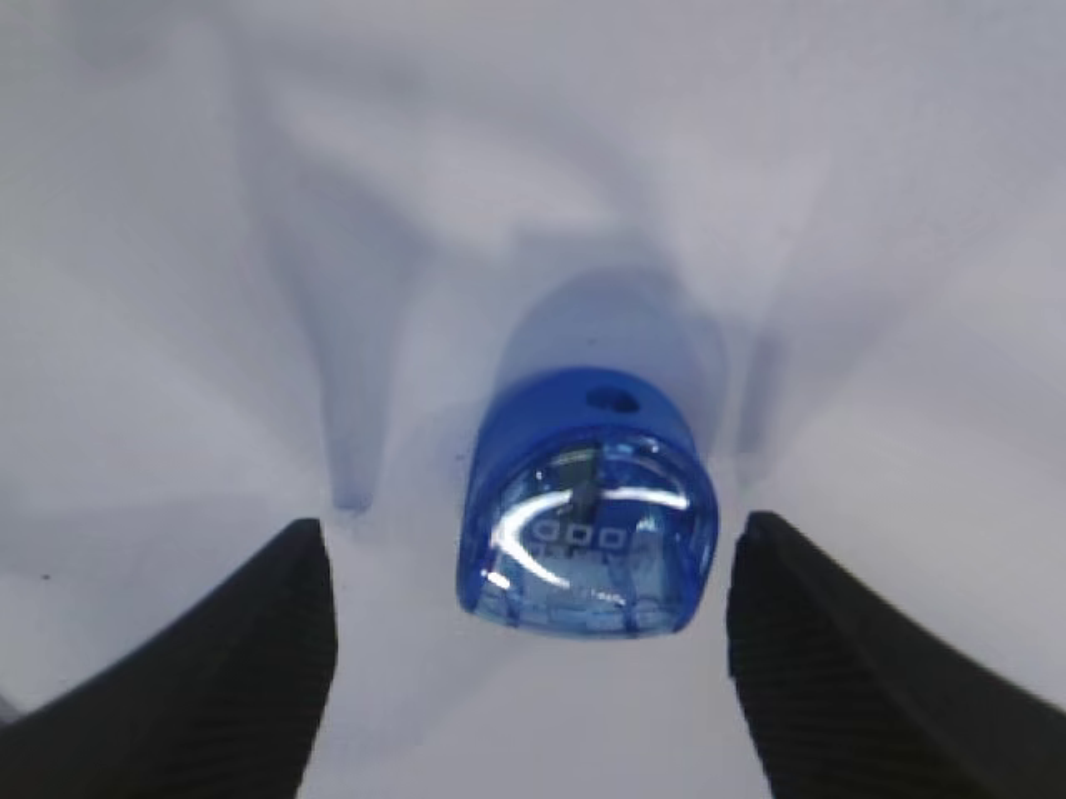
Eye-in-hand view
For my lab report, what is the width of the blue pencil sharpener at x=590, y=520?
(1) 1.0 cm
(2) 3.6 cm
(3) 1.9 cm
2
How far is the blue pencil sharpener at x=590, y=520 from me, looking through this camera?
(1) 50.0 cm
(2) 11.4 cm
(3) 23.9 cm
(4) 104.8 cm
2
